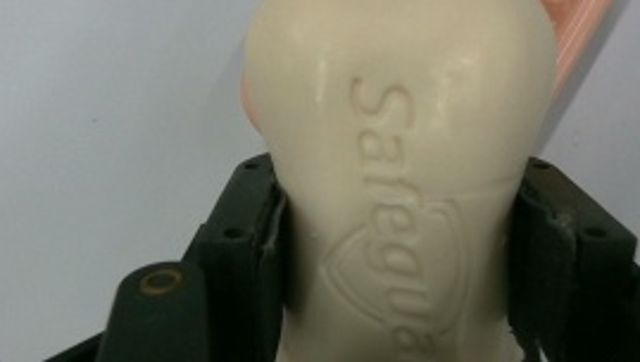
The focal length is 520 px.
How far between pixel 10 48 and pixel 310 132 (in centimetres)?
19.0

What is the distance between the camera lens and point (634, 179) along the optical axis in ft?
0.53

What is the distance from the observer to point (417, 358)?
0.08 m

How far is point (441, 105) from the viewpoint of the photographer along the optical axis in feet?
0.23

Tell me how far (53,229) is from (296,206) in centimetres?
15.5

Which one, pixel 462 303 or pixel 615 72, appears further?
pixel 615 72

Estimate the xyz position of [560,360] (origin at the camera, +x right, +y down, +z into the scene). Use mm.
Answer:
(35, 26, 73)

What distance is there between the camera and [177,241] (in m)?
0.19

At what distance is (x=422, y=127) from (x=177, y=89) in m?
0.14

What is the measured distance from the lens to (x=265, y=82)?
0.08 m

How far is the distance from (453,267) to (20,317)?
0.19 metres

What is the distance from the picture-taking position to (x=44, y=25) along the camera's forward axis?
0.21 metres

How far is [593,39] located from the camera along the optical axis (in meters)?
0.17

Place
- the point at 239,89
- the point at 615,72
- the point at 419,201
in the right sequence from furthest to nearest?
the point at 239,89
the point at 615,72
the point at 419,201

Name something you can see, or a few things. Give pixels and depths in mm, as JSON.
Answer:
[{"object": "soap", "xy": [398, 215], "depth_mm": 76}]

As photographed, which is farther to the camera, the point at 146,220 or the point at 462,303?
the point at 146,220

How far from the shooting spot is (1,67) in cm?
21.3

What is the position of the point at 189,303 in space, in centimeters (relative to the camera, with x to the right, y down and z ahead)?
(-1.6, 1.5, 6.6)
